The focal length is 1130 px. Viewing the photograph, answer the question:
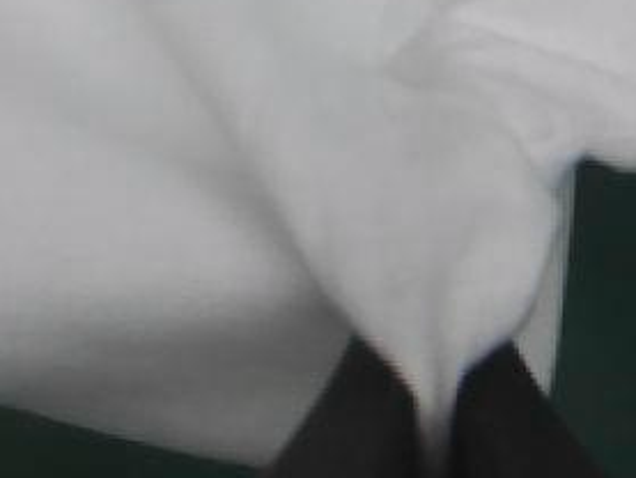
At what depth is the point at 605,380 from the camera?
23.9 cm

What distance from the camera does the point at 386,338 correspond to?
0.361 feet

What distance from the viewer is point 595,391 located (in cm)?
24.0

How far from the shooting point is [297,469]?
9.0cm

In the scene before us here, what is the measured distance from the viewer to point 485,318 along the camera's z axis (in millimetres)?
111
